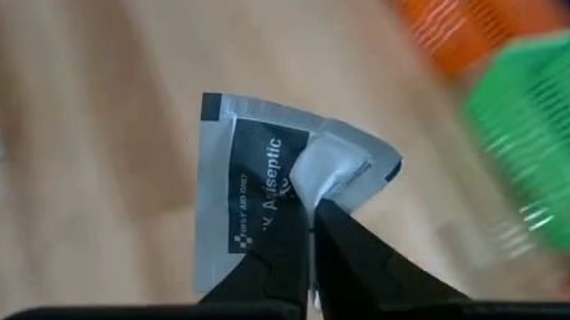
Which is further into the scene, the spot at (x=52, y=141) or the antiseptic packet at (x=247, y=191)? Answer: spot at (x=52, y=141)
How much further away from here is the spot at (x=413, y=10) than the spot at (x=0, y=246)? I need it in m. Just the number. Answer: 0.156
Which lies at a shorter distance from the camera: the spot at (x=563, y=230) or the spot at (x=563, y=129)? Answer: spot at (x=563, y=230)
